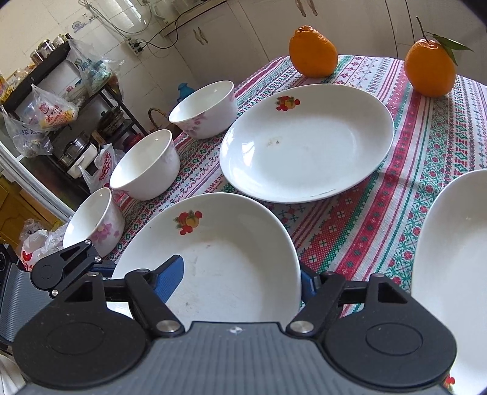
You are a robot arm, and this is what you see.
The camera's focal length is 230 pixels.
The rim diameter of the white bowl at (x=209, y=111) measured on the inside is 10 centimeters.
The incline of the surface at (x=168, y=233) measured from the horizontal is 40 deg.
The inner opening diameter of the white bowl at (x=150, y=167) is 10 centimeters.
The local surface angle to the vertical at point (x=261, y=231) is 52 deg.
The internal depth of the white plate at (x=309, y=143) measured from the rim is 3 centimeters.
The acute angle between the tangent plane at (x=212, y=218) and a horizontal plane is 38 deg.
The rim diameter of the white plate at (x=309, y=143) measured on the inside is 17 centimeters.
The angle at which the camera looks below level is 44 deg.
